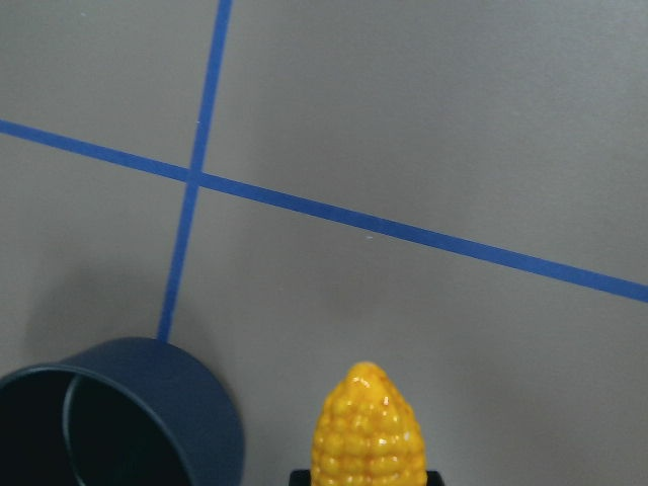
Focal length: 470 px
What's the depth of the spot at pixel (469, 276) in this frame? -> about 0.309 metres
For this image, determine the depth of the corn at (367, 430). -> about 0.147 metres
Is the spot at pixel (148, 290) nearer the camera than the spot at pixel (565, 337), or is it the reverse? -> the spot at pixel (565, 337)
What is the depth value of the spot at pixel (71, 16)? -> about 0.352 metres
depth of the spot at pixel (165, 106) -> about 0.342 metres
